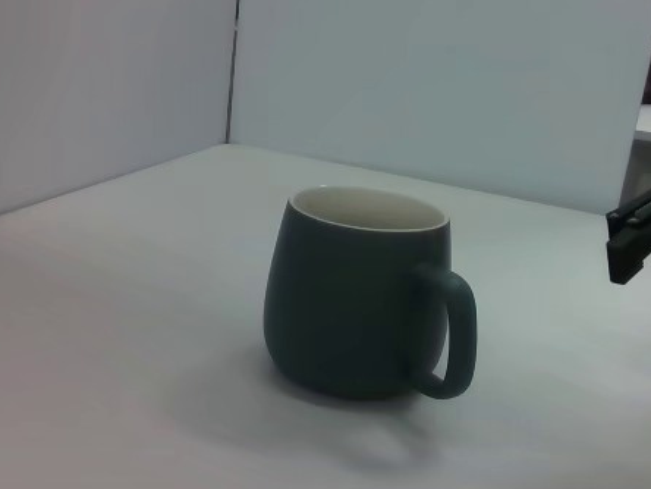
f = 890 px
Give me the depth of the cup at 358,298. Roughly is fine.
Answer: 0.41 m
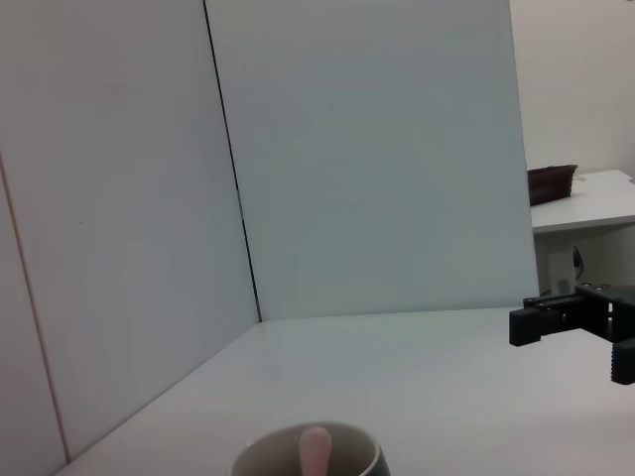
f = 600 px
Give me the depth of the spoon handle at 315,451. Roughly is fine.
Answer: 0.33 m
